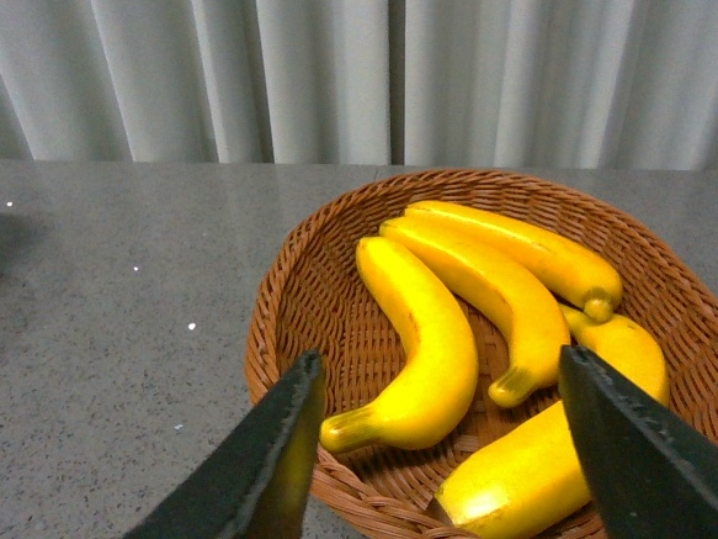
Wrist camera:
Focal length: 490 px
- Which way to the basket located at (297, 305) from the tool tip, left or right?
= left
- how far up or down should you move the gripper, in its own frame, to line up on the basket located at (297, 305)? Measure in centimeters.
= down 11.4
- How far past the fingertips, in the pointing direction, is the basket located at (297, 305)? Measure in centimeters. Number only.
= 17.2
